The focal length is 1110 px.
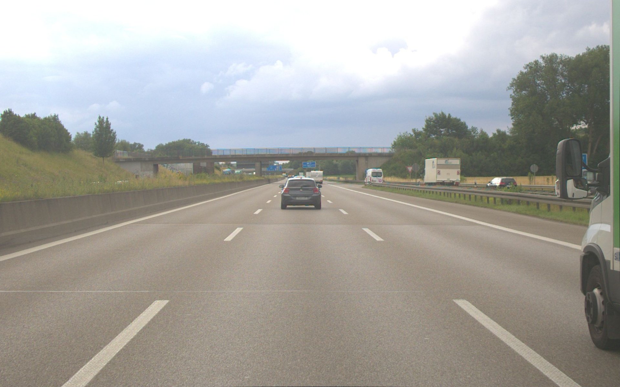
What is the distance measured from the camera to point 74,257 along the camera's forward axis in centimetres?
1970

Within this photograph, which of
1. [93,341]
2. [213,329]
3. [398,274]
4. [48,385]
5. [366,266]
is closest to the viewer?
[48,385]

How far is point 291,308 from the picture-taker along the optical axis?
12.4m

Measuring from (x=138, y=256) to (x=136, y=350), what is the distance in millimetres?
10612

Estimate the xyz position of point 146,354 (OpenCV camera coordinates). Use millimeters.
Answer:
(-1347, 1368, 9203)

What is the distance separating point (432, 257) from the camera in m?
19.6

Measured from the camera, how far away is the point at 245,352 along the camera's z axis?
9419 mm

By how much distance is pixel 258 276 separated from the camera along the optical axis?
16168 mm

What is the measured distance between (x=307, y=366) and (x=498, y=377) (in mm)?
1477

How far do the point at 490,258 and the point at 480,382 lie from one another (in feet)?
38.6

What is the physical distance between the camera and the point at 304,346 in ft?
31.8

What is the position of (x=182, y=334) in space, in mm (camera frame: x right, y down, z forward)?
(-1180, 1352, 10406)

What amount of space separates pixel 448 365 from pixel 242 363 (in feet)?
5.39

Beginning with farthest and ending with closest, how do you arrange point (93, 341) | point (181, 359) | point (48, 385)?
point (93, 341)
point (181, 359)
point (48, 385)

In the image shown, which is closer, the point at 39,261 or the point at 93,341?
the point at 93,341

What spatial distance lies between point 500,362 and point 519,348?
0.77 metres

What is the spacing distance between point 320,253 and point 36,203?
7347 millimetres

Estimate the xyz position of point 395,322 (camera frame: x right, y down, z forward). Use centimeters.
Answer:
(89, 134, 1126)

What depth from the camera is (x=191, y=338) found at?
33.7ft

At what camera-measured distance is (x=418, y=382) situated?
26.6 feet

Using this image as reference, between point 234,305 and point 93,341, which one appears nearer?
point 93,341

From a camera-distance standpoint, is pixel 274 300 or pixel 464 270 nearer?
pixel 274 300

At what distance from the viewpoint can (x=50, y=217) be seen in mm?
25897
